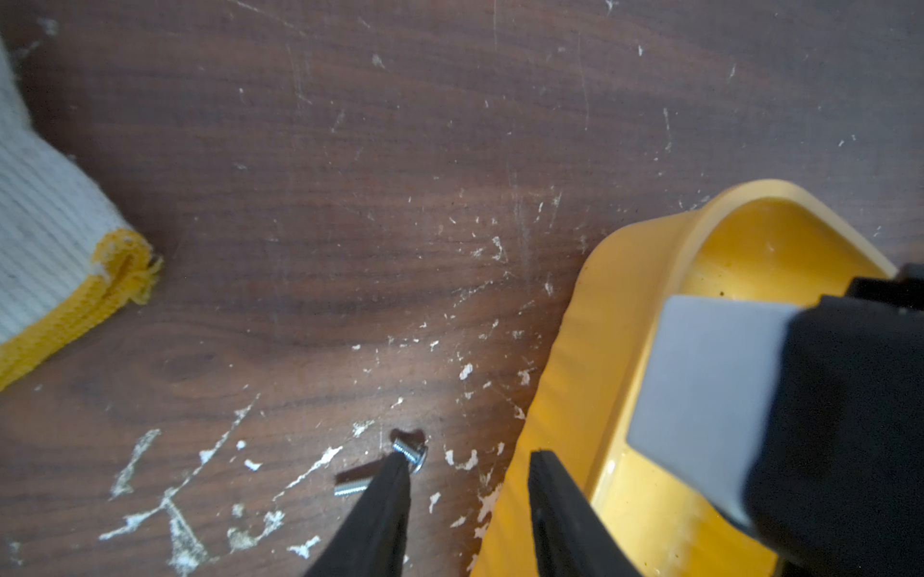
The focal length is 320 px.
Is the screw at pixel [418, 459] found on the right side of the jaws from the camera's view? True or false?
False
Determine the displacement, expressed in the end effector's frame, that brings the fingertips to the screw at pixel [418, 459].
0.8 inches to the left, 1.6 inches down and 1.3 inches forward
